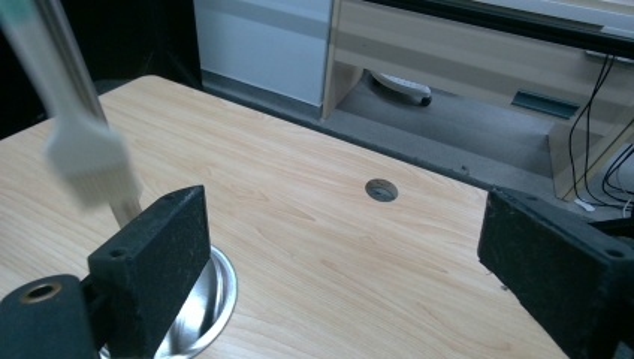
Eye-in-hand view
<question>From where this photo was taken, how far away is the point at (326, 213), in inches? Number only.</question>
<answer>17.6</answer>
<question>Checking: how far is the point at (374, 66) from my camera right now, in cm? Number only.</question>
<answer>149.9</answer>
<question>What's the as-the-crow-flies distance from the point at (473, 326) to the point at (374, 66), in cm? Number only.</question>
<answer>134.2</answer>
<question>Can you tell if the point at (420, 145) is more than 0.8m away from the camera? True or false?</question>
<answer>true</answer>
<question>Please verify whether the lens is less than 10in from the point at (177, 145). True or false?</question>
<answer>false</answer>
